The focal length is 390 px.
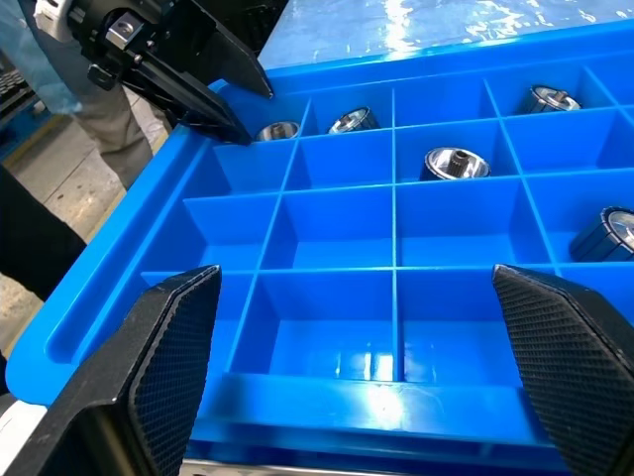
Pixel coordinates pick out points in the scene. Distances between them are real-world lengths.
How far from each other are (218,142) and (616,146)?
210mm

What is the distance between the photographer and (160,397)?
0.066 m

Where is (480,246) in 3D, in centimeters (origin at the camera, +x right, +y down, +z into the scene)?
(8.2, 0.3, 18.9)

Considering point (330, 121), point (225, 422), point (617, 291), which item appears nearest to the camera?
point (225, 422)

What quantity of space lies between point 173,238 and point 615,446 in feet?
0.572

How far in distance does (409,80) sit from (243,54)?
0.100 metres

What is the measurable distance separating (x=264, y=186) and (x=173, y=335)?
179 mm

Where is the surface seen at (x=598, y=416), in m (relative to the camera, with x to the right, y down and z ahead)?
(0.047, 0.029, 0.064)

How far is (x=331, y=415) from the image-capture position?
0.098 m

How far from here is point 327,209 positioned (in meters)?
0.193

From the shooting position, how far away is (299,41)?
0.512 metres

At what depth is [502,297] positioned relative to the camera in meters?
0.097

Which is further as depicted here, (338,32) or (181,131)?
(338,32)

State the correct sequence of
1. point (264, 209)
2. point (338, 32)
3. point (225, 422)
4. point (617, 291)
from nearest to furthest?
1. point (225, 422)
2. point (617, 291)
3. point (264, 209)
4. point (338, 32)

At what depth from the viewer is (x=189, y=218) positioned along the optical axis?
0.204 metres

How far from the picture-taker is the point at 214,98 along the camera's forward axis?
0.692 feet

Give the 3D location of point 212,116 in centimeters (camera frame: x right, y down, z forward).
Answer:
(-5.4, -6.8, 21.2)

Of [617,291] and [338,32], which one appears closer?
[617,291]

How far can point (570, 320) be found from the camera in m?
0.073

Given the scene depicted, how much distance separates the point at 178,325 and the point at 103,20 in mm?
201

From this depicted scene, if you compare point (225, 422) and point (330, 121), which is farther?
point (330, 121)

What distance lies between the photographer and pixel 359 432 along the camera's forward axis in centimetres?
9.7

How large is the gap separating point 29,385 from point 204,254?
10.7cm
